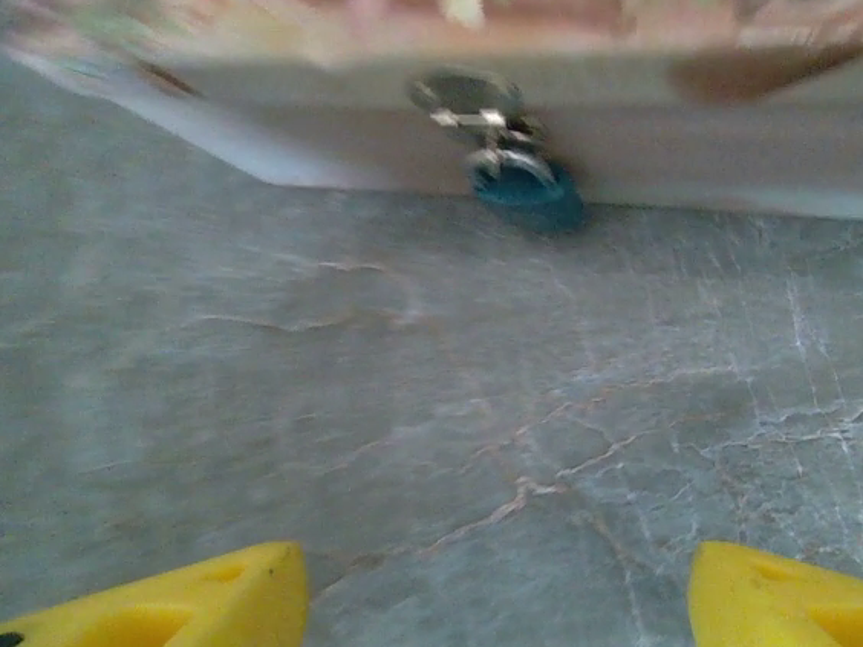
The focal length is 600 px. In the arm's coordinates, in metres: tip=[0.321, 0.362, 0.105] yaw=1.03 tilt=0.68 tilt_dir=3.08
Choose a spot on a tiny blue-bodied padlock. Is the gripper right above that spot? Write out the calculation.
Tiny blue-bodied padlock: at (525, 191)
Spot straight below the gripper: (601, 505)
Error right in the picture ≈ -0.009 m
Error up in the picture ≈ 0.081 m
Picture right, in the arm's axes = (cos(yaw), sin(yaw)) = (cos(1.03), sin(1.03)) = (0.515, 0.857)
Picture up, in the arm's axes = (-sin(yaw), cos(yaw)) = (-0.857, 0.515)
Move = error right × picture right + error up × picture up = -0.009 × (0.515, 0.857) + 0.081 × (-0.857, 0.515) = (-0.074, 0.034) m
New position = tip + move = (0.321, 0.362) + (-0.074, 0.034) = (0.247, 0.396) m
Length of the move = √((-0.074)² + 0.034²) = 0.081 m
Lined up (within 0.02 m)? 0.081 ≥ 0.02, so no
